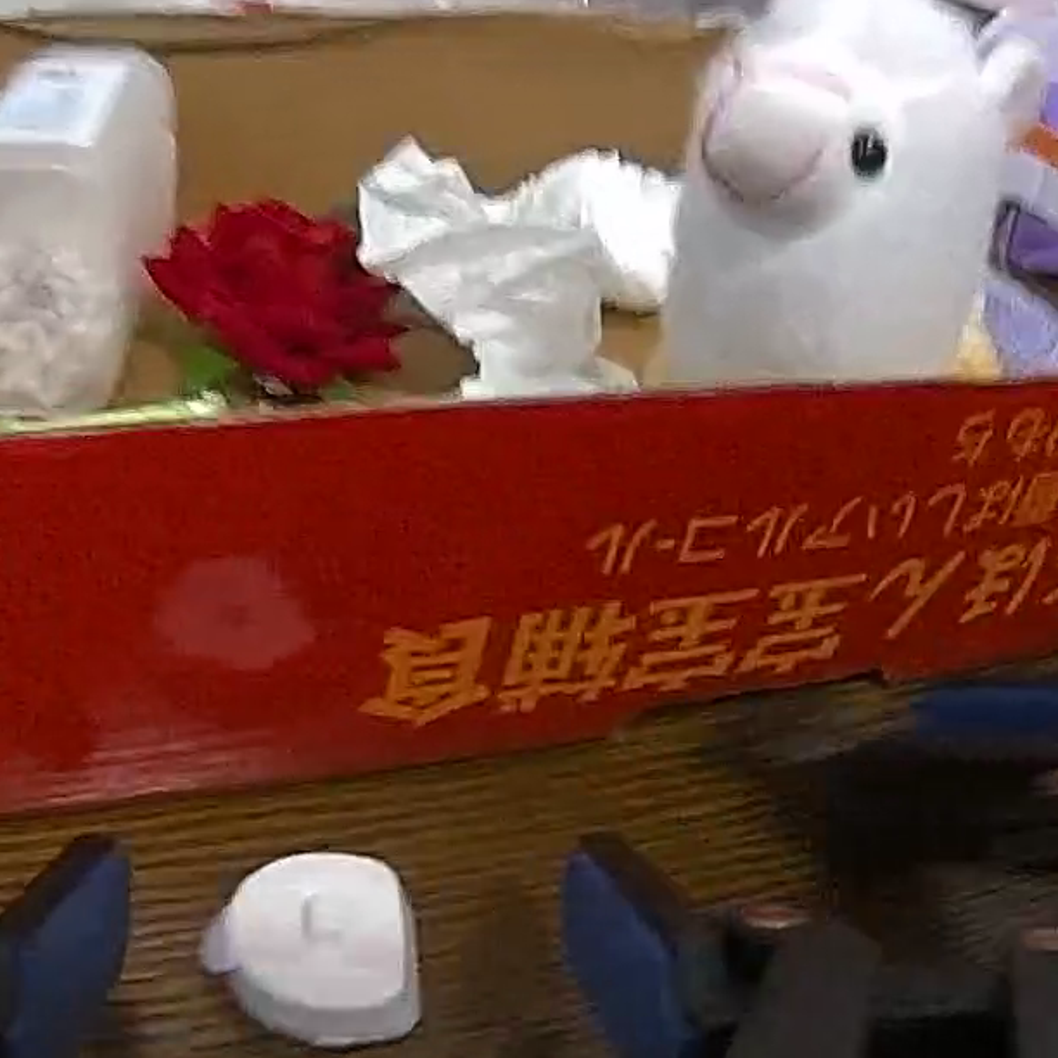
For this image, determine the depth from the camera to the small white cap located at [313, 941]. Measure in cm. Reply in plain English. Seen from the camera, the small white cap located at [313, 941] lies at a depth of 16.3 centimeters.
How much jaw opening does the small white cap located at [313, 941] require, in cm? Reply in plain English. The physical width of the small white cap located at [313, 941] comes out to 2.8 centimeters.
